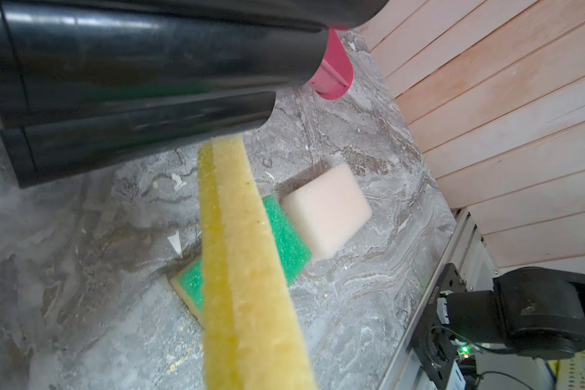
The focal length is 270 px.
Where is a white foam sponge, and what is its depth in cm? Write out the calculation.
Position in the image: (328, 211)
Edges: (311, 181), (346, 242)
Size in the image = √((346 - 311)² + (242 - 181)²) = 70 px
Physical size ≈ 6.9 cm
Distance from the camera = focal length × physical size / size in the image = 270 × 6.9 / 70 = 26.6 cm
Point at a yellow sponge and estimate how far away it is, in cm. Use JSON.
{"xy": [258, 376], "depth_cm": 6.8}
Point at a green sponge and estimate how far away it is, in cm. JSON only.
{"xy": [293, 249], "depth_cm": 24.3}
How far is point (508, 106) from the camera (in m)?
0.501
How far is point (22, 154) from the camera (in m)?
0.123
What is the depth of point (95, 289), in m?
0.169
